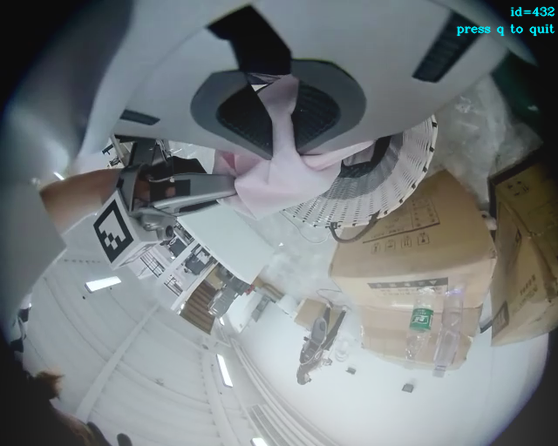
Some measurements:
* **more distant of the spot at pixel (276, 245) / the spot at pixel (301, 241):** The spot at pixel (276, 245).
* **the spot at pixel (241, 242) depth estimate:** 1.62 meters.
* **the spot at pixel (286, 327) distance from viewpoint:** 3.26 meters.
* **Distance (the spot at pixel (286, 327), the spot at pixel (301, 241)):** 3.51 meters.
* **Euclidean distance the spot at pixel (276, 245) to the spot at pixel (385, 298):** 1.37 meters.
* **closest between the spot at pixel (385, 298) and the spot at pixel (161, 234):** The spot at pixel (161, 234).
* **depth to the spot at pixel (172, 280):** 3.32 meters.
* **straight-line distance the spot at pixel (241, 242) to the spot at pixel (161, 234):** 1.55 meters.
